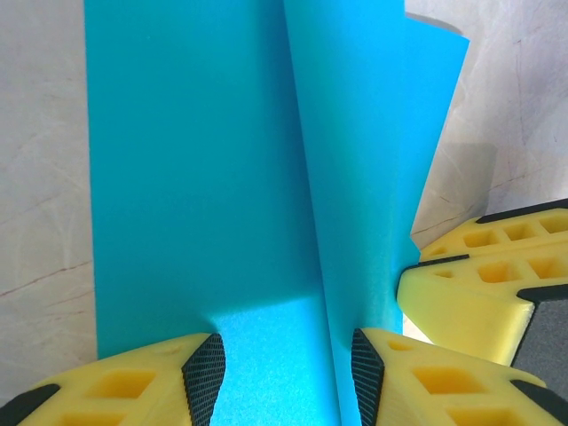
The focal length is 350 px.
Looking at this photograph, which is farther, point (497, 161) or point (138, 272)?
point (497, 161)

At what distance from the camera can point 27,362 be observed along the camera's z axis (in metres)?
0.068

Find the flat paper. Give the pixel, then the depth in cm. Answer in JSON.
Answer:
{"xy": [195, 177], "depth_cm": 7.2}

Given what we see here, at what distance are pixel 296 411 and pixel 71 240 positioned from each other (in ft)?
0.300

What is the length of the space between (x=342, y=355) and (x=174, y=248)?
69 mm

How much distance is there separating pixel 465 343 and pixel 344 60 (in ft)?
0.283

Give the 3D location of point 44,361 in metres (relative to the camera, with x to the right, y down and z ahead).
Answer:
(-0.047, 0.030, 0.070)

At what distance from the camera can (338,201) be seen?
85 mm

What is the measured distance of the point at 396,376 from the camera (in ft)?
0.209

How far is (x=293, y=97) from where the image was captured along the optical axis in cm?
7.7

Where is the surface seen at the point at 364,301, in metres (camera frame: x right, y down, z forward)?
(0.025, 0.025, 0.102)

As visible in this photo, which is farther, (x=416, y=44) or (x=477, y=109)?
(x=477, y=109)

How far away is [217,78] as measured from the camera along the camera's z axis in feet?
0.222

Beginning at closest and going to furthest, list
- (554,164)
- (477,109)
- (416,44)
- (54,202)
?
(54,202) → (416,44) → (477,109) → (554,164)

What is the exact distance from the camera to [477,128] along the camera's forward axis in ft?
0.386

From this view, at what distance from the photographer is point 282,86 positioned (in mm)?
75

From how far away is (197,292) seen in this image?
8.2 centimetres

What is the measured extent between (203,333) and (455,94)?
10.0 centimetres
